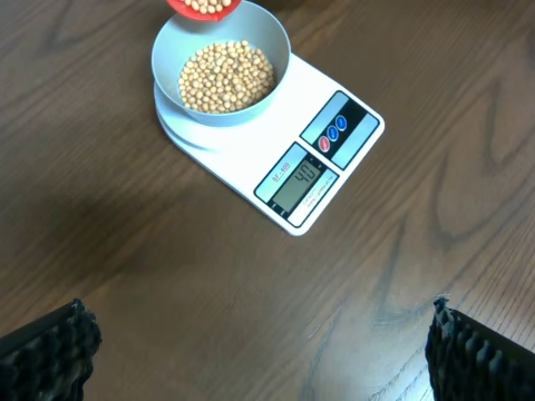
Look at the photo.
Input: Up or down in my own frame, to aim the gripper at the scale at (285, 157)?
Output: Down.
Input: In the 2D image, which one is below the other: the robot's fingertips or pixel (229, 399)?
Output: Pixel (229, 399).
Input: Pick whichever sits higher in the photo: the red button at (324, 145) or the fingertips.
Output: The red button at (324, 145).
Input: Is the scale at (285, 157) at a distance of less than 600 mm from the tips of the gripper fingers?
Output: Yes.
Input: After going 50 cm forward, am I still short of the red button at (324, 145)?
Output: No.
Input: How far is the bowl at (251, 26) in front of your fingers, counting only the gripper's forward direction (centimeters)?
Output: 30.6 cm.
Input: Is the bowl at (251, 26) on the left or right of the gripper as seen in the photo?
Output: Left.
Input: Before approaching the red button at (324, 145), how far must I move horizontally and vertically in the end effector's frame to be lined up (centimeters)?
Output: Right: 5.9 cm and down: 3.5 cm.
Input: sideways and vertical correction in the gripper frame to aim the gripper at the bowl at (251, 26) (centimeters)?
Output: Left: 1.2 cm and up: 7.0 cm.
